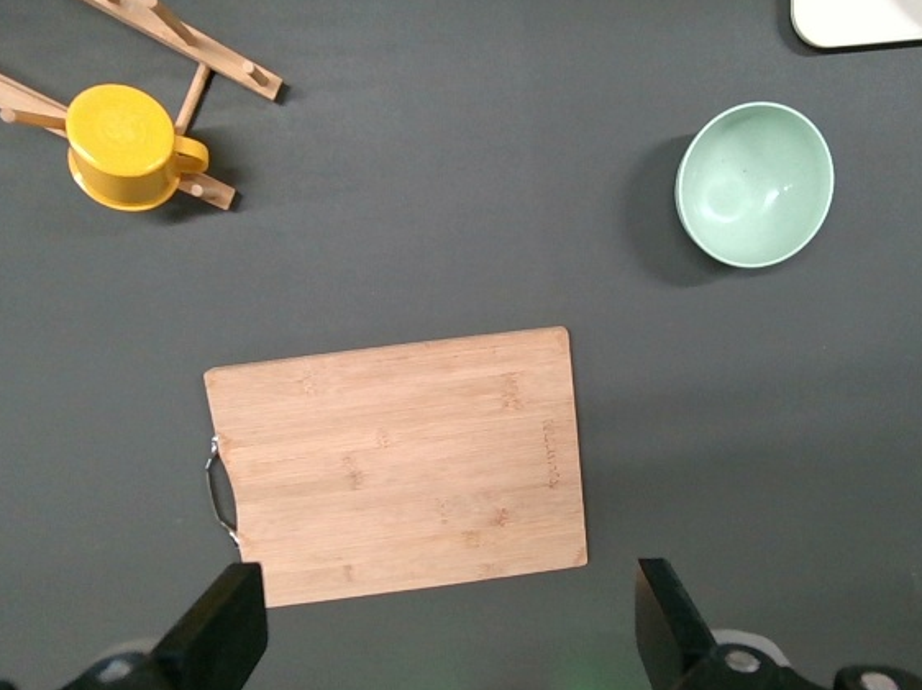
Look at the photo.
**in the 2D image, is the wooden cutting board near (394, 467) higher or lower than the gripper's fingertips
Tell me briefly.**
The wooden cutting board near (394, 467) is higher in the 2D image.

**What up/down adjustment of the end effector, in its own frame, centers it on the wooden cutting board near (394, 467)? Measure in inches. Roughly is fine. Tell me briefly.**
The gripper should go 3 inches down.

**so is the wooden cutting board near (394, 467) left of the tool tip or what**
Yes.

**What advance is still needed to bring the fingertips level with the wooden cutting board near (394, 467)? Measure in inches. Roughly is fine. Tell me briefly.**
Around 17 inches forward.

